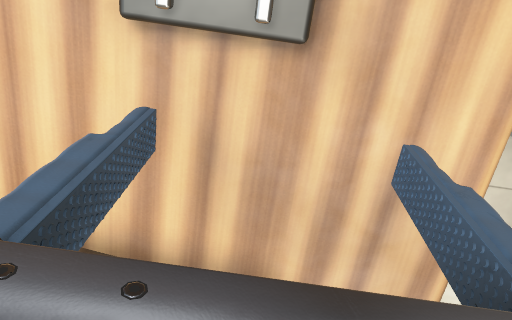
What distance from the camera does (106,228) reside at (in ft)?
1.070

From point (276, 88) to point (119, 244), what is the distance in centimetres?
18.8

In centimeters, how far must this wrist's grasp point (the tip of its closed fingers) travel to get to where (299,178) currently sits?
9.5

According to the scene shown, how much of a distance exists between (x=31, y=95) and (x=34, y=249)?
24.8 cm

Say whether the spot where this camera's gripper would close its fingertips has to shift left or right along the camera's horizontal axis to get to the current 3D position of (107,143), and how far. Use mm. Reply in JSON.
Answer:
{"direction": "left", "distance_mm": 69}

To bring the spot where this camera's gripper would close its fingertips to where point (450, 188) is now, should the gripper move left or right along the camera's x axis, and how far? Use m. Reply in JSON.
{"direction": "right", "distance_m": 0.067}

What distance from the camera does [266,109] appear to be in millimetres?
278

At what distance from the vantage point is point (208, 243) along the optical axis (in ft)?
1.071

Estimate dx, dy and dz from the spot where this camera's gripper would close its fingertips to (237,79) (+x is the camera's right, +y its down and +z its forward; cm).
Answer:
(-2.4, -4.9, 6.3)

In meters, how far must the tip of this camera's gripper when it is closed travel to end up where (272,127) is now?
0.077

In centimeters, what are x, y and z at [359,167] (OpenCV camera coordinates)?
(7.7, 0.6, 29.1)

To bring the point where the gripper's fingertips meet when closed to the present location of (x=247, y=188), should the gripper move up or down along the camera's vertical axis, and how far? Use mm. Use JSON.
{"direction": "down", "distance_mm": 29}

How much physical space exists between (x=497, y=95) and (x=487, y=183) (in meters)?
0.069

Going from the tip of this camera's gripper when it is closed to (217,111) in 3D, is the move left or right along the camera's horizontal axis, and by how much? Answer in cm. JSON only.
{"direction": "left", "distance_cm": 3.9}

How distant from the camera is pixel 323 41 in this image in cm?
25.8

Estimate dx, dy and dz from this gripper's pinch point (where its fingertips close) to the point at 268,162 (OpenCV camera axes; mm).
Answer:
(-2, 9, 86)

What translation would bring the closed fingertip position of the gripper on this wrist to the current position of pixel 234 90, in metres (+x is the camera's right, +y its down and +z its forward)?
(-0.026, -0.042, 0.066)

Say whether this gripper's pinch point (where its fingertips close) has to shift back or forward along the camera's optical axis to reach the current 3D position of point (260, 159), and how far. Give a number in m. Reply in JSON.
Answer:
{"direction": "forward", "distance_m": 0.086}

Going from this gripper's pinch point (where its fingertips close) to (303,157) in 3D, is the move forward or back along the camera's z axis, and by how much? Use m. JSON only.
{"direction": "forward", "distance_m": 0.083}

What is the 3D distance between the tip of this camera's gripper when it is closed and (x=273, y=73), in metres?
0.080
